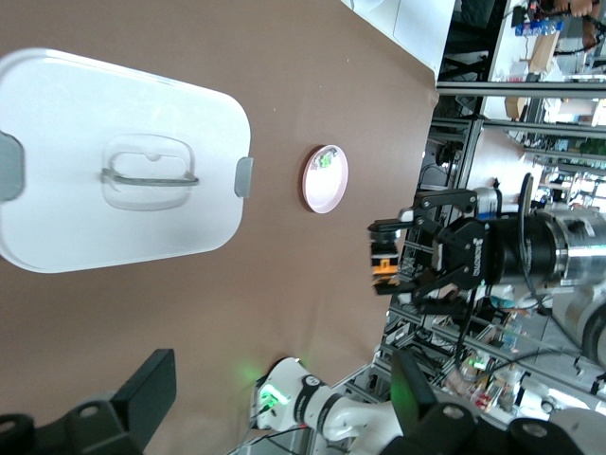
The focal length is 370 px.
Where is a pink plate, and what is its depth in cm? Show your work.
Location: (325, 177)
Edge pixels: (320, 213), (330, 145)
Apparent span = sqrt((330 - 320)**2 + (213 - 145)**2) = 69 px
Physical span ~ 18.2 cm
Distance = focal length * physical span / apparent span = 370 * 18.2 / 69 = 97.6 cm
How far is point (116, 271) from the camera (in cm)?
62.3
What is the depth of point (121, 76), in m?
0.415
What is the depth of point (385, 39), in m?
1.061
